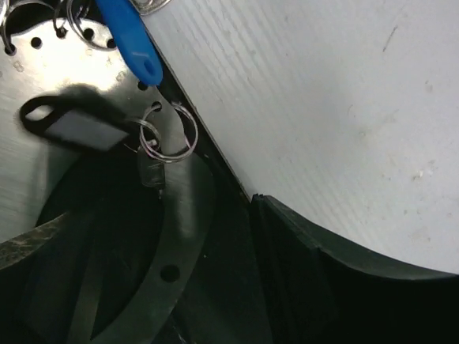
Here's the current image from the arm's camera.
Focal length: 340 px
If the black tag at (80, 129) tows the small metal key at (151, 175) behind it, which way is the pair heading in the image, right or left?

left

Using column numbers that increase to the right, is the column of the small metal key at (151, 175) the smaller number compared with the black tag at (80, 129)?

no

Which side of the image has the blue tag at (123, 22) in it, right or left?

left

